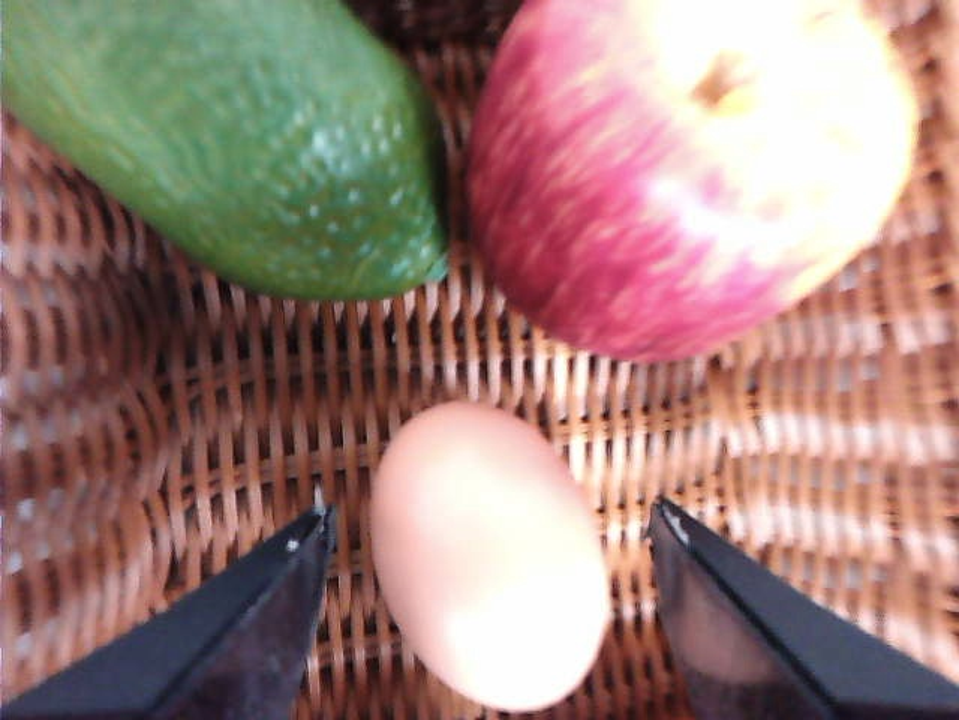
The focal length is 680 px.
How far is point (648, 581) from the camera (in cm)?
16.8
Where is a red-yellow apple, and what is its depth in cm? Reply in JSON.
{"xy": [684, 161], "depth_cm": 9.2}
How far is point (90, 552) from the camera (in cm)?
12.5
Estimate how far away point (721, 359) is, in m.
0.168
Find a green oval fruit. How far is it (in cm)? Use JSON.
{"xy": [264, 134], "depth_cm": 9.9}
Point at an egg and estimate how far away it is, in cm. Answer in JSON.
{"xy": [490, 569], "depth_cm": 11.9}
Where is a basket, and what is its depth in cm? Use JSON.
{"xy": [182, 405], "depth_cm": 14.4}
